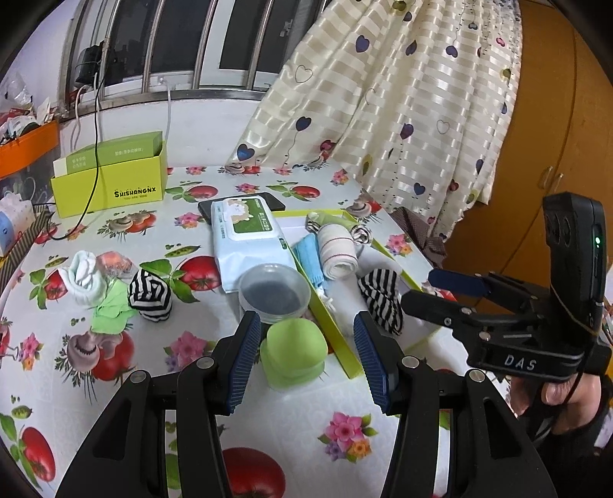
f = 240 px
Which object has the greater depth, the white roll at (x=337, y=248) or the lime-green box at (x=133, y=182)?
the lime-green box

